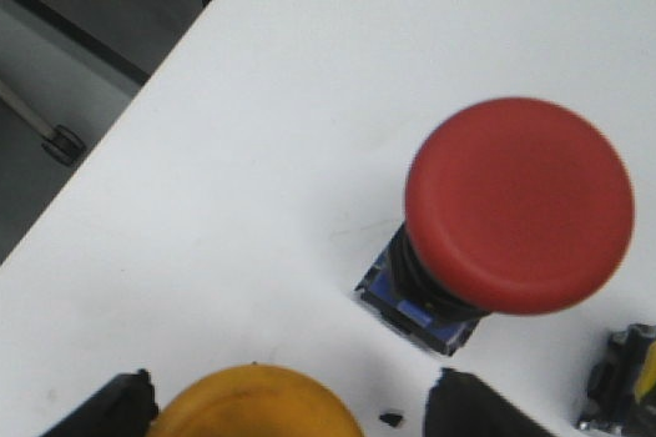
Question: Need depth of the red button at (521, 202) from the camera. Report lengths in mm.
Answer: 103 millimeters

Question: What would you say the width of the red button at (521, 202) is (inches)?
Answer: 1.5 inches

